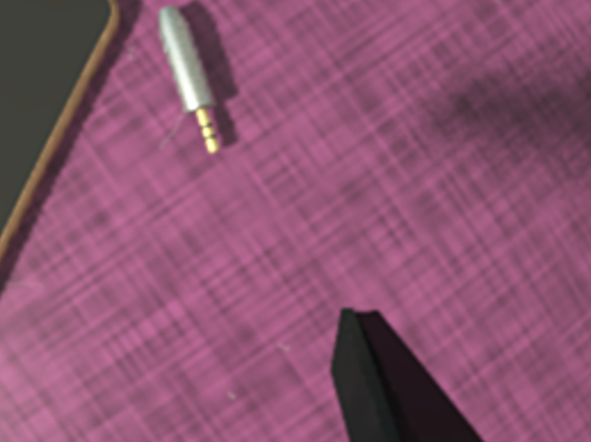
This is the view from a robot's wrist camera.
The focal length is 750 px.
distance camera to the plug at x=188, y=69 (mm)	220
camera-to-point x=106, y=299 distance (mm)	223
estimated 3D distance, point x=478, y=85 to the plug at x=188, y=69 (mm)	96
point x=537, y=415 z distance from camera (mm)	239
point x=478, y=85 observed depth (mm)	241
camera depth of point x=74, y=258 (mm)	223
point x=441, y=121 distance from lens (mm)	239
